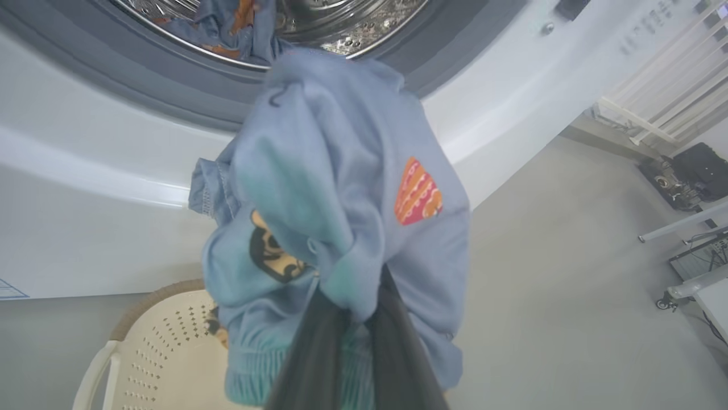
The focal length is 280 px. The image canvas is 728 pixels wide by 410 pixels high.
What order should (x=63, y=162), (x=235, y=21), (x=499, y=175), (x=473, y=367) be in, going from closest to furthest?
1. (x=63, y=162)
2. (x=235, y=21)
3. (x=499, y=175)
4. (x=473, y=367)

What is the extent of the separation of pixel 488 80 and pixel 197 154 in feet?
0.778

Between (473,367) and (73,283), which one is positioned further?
(473,367)

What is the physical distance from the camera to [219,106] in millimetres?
187

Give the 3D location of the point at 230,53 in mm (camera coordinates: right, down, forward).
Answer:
(-119, -131, 242)

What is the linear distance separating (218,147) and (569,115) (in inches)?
12.22

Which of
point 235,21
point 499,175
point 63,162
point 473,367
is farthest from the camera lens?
point 473,367

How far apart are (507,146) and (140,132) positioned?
1.005 feet

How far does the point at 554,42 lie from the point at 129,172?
1.098ft

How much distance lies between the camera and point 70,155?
17.8 centimetres

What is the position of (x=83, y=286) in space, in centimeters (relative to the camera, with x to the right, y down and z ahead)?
(-32.8, 10.1, 30.7)

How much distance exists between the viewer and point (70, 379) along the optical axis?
28.3 centimetres

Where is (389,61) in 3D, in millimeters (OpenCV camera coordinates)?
(21, -112, 222)

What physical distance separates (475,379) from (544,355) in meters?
0.192

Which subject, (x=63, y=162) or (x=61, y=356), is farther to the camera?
(x=61, y=356)

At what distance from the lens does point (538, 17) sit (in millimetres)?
181

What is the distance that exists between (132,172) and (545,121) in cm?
35.2

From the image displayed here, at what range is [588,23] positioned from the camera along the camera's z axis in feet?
0.615

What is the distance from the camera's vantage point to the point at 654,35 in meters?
0.193

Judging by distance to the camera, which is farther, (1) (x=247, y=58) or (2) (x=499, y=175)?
(2) (x=499, y=175)

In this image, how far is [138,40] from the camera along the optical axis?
173 mm

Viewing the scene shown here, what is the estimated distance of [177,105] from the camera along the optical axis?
0.175 meters

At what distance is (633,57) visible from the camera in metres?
0.208
